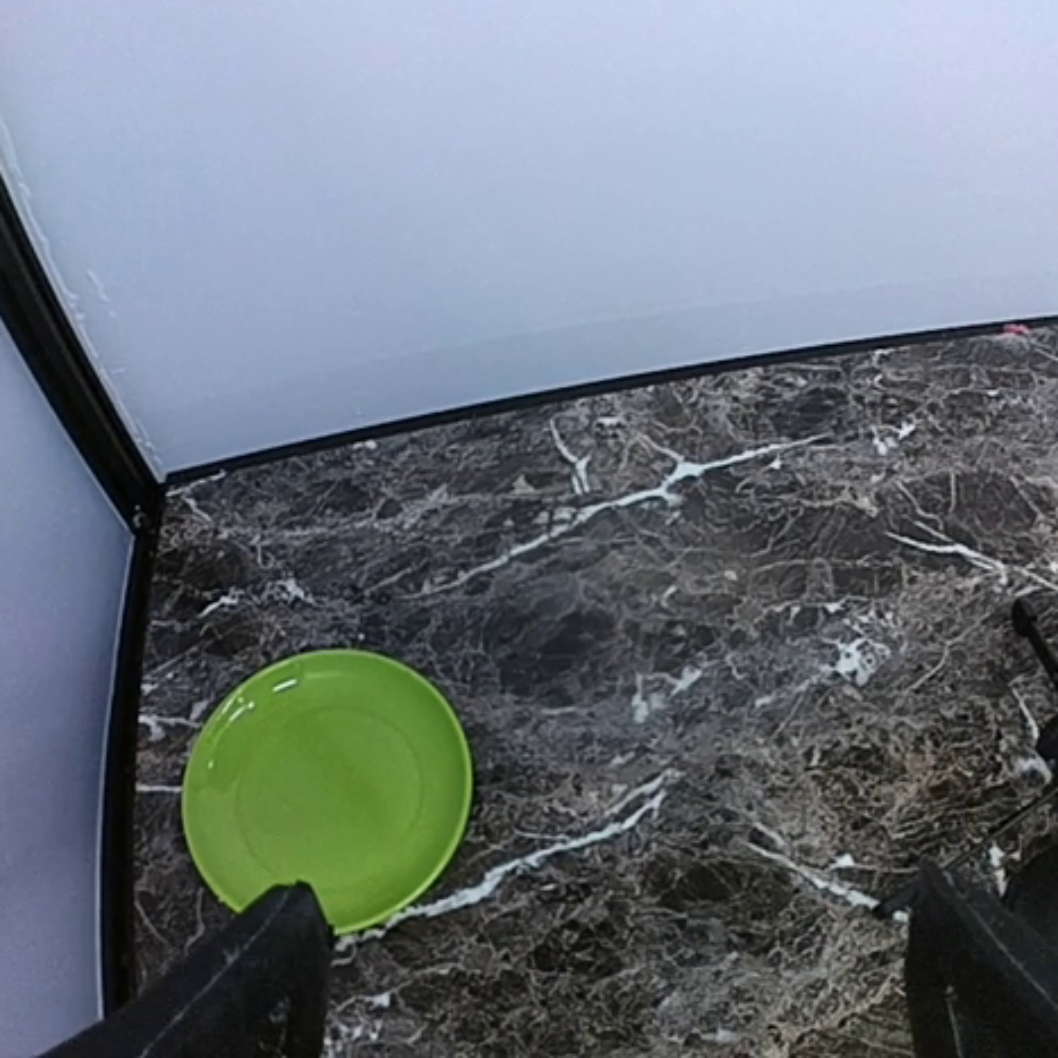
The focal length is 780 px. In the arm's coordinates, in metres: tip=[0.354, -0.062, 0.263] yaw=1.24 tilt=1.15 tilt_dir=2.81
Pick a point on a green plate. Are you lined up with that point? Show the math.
Green plate: pixel (329, 773)
Spot straight below the gripper: (617, 1039)
Offset right in the image ~ -0.141 m
Offset up in the image ~ 0.122 m
Image right, in the arm's axes = (cos(yaw), sin(yaw)) = (cos(1.24), sin(1.24)) = (0.325, 0.946)
Image up, in the arm's axes = (-sin(yaw), cos(yaw)) = (-0.946, 0.325)
Move = offset right * image right + offset up * image up = -0.141 * (0.325, 0.946) + 0.122 * (-0.946, 0.325) = (-0.161, -0.094) m
Goal = tip + move = (0.354, -0.062) + (-0.161, -0.094) = (0.193, -0.156) m
Length of the move = sqrt((-0.161)**2 + (-0.094)**2) = 0.186 m
Lined up (within 0.02 m)? 0.186 >= 0.02, so no
